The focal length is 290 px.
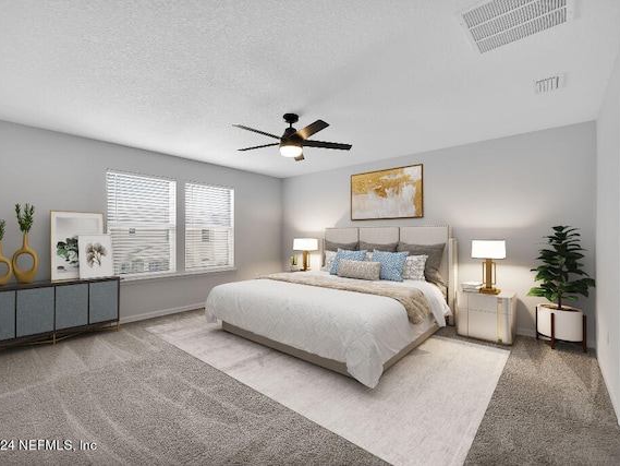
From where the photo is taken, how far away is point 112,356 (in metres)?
3.16

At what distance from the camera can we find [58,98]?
291cm

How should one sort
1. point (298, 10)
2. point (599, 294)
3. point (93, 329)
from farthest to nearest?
point (93, 329)
point (599, 294)
point (298, 10)

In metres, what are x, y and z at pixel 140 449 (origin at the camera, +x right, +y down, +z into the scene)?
(-1.03, 1.31, 1.79)

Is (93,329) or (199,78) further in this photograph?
(93,329)

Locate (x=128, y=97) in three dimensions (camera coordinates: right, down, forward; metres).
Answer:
(-1.74, -1.30, 2.84)

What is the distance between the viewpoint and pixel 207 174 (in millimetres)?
5309

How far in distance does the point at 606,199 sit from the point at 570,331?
1495mm

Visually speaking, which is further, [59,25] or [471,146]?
[471,146]

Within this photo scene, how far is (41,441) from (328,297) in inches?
89.3

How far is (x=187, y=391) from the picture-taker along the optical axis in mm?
2441

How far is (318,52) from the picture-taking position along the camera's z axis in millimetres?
2096

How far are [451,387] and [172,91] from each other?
360 cm

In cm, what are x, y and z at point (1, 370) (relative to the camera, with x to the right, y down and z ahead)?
(-292, 130, 284)

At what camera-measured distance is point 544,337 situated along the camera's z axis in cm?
341

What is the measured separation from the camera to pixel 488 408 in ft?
6.85

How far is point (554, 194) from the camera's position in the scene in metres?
3.44

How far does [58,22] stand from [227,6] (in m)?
1.12

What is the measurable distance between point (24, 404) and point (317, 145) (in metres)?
3.25

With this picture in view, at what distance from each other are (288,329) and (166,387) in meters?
1.14

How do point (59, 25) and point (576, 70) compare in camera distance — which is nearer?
point (59, 25)

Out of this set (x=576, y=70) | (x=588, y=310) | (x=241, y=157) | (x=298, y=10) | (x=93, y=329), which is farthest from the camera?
(x=241, y=157)

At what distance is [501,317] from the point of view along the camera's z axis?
3.26 m
